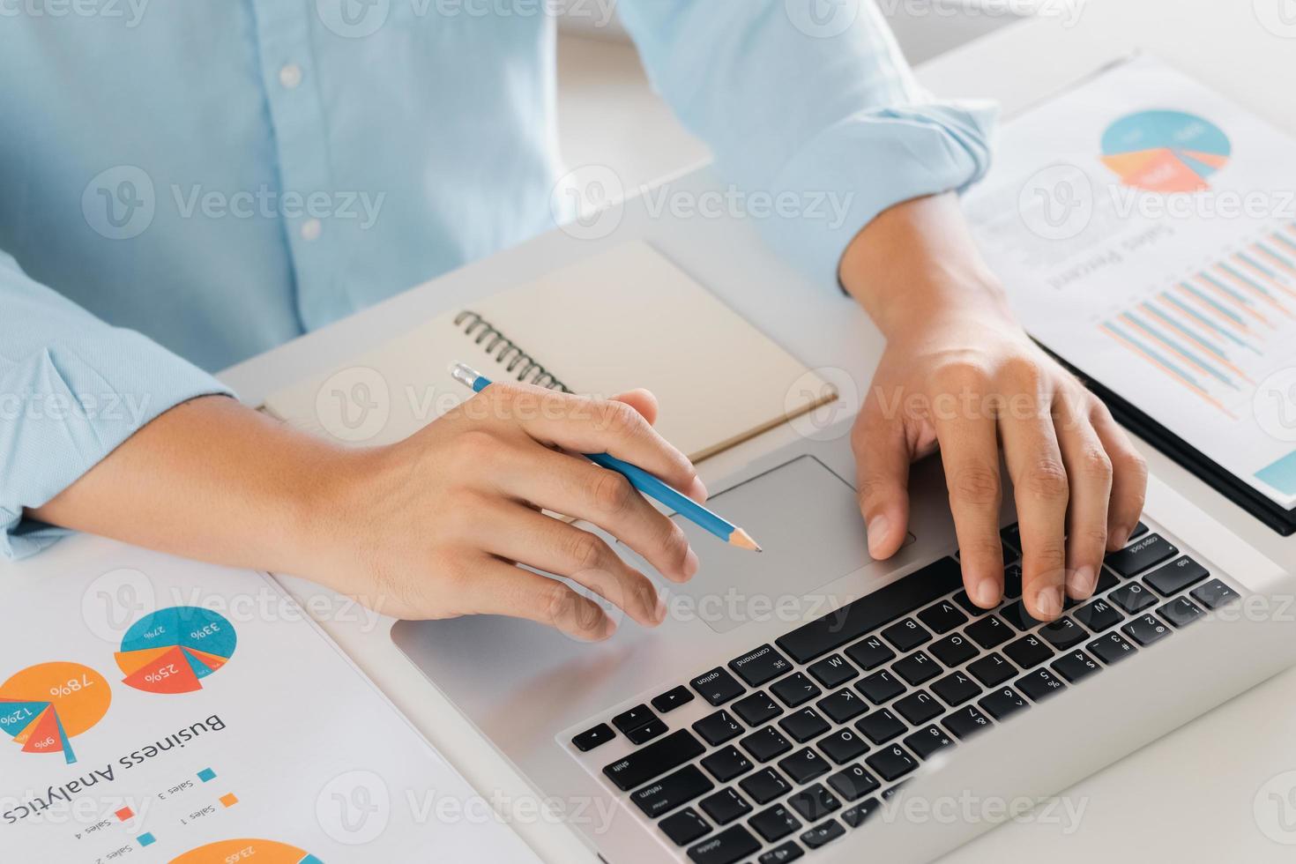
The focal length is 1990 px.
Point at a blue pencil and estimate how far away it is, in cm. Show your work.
Position in the image: (642, 480)
Edge pixels: (452, 368), (758, 549)
Apparent span = √((758 − 452)² + (549 − 368)²) = 356 px
True span ≈ 15.4 cm
Depth = focal length × true span ÷ apparent span = 1990 × 15.4 ÷ 356 = 86.1 cm
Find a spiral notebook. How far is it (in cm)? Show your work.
Position in the image: (573, 353)
Edge pixels: (266, 403), (818, 376)
Apparent span = √((818 − 266)² + (403 − 376)²) = 553 px
True span ≈ 28.7 cm
Depth = focal length × true span ÷ apparent span = 1990 × 28.7 ÷ 553 = 103.3 cm
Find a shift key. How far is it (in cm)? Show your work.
Position in the image: (653, 759)
Edge pixels: (609, 778), (700, 741)
Apparent span = √((700 − 609)² + (778 − 741)²) = 98 px
True span ≈ 4.1 cm
Depth = focal length × true span ÷ apparent span = 1990 × 4.1 ÷ 98 = 83.3 cm
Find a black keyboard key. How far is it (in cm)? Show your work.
Position in the image: (873, 610)
Edge pixels: (787, 651), (959, 570)
Apparent span = √((959 − 787)² + (651 − 570)²) = 190 px
True span ≈ 8.5 cm
Depth = focal length × true span ÷ apparent span = 1990 × 8.5 ÷ 190 = 89.0 cm
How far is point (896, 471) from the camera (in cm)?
94.3
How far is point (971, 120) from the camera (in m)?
1.101
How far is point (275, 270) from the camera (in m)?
1.233
